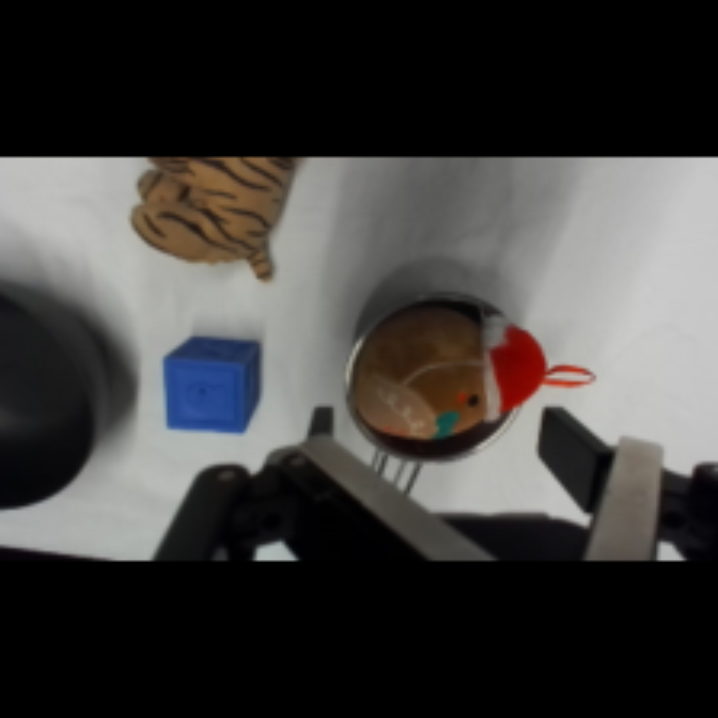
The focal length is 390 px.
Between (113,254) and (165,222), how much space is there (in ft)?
0.36

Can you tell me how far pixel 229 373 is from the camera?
26.7 centimetres

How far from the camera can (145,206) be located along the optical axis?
8.04 inches

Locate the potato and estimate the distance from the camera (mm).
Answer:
(421,386), 240 mm

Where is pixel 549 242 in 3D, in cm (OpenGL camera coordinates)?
(14.2, 9.2, -29.2)

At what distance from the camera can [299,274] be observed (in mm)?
293

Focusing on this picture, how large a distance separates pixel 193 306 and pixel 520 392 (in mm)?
245

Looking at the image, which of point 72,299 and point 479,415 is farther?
point 72,299

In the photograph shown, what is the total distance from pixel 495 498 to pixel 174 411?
292mm

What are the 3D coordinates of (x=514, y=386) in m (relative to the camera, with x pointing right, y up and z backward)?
(0.098, -0.014, -0.248)

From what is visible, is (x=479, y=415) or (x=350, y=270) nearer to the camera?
(x=479, y=415)

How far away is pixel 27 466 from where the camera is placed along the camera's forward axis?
303 millimetres

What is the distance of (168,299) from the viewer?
0.30 meters

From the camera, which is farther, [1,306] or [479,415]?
[1,306]

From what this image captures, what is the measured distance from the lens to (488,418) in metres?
0.26

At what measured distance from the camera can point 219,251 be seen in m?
0.24

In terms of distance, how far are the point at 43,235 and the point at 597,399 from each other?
45.5 centimetres

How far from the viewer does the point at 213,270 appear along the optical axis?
29.1 centimetres
